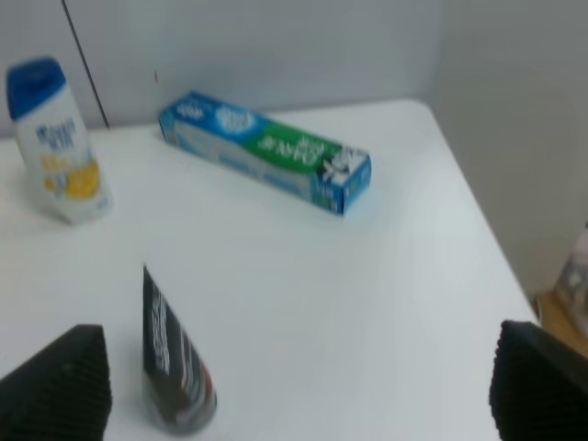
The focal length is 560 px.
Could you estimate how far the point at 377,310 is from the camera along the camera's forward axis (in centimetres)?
47.6

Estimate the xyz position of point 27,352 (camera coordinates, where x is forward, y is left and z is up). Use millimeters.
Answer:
(459, 218, -106)

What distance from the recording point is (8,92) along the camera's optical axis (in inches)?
18.31

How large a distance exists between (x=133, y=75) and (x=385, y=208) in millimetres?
325

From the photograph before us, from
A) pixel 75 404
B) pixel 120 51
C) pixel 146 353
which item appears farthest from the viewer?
pixel 120 51

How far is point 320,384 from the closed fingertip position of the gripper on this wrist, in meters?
0.322

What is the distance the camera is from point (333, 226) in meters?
0.549

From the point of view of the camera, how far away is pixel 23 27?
1.924 ft

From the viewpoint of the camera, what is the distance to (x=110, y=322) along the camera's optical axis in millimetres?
479

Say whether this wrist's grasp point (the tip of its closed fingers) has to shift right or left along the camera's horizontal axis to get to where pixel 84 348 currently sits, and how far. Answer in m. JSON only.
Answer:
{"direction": "left", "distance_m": 0.041}

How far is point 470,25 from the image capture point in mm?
664

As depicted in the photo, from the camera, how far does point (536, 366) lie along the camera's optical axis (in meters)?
0.104

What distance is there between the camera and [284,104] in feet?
2.277

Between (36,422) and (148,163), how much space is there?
0.570 meters

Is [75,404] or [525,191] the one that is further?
[525,191]

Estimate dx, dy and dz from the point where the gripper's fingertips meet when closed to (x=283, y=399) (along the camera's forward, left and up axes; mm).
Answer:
(300, 12, -103)

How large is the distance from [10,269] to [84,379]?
48.1 centimetres

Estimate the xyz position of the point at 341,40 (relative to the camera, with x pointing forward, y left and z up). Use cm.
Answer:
(63.8, -5.1, 20.5)

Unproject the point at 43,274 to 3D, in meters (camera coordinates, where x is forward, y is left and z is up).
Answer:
(0.520, 0.232, -0.049)

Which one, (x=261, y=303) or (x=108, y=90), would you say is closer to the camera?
(x=261, y=303)

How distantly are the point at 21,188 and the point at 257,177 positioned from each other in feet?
0.840

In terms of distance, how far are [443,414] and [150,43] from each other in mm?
475

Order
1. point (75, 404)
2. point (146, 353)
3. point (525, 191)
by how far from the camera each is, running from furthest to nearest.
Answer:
1. point (525, 191)
2. point (146, 353)
3. point (75, 404)

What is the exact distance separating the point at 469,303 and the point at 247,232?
21.5cm

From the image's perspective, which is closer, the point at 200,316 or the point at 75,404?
the point at 75,404

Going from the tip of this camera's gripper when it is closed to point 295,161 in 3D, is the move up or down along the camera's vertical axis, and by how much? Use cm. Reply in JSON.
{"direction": "up", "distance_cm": 8.9}

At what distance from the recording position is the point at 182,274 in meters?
0.513
